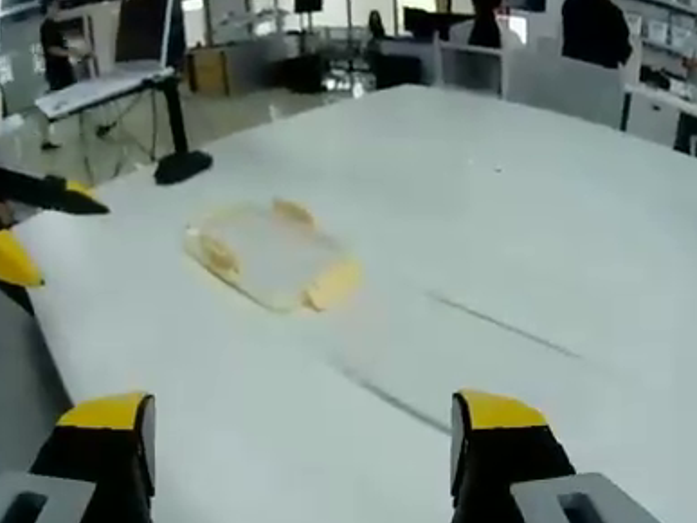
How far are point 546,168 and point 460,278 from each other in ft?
1.220

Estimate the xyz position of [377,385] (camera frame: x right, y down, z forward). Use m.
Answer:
(0.021, 0.085, 0.253)

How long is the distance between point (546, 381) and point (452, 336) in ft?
0.276

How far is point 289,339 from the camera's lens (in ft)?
0.938

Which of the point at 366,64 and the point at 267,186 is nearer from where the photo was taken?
the point at 267,186

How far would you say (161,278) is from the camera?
0.343 metres

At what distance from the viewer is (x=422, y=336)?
11.42 inches

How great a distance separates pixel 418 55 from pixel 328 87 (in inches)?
50.56

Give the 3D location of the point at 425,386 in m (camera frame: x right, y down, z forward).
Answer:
(0.055, 0.087, 0.251)

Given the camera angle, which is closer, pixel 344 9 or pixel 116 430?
pixel 116 430

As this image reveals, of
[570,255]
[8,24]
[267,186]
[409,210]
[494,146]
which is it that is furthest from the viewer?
[8,24]

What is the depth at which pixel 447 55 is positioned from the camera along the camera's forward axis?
76.25 inches

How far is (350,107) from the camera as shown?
925 millimetres

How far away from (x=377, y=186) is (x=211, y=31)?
18.444 feet

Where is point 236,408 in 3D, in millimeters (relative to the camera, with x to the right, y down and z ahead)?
(-71, 99, 233)

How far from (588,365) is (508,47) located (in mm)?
2054

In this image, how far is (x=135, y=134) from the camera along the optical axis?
930 mm

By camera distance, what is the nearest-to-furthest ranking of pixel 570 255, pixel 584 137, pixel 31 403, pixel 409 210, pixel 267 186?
1. pixel 31 403
2. pixel 570 255
3. pixel 409 210
4. pixel 267 186
5. pixel 584 137

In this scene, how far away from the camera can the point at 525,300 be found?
319 millimetres

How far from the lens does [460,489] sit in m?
0.081

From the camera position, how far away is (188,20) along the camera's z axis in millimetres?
4499

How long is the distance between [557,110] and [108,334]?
4.941ft

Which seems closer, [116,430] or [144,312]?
[116,430]
